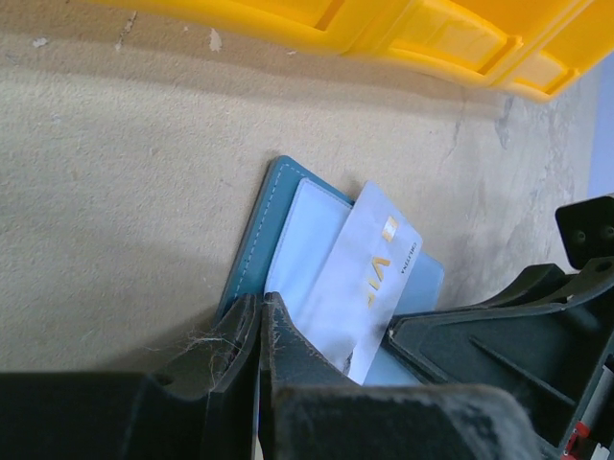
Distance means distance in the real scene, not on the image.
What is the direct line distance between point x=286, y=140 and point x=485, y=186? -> 21.2 centimeters
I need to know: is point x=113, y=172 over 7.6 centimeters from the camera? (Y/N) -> Y
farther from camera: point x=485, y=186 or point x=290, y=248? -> point x=485, y=186
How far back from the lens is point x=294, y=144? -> 16.5 centimeters
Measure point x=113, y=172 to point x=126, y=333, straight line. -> 4.8 centimeters
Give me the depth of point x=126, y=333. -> 12.0 centimeters
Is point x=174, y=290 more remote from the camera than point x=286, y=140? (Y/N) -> N
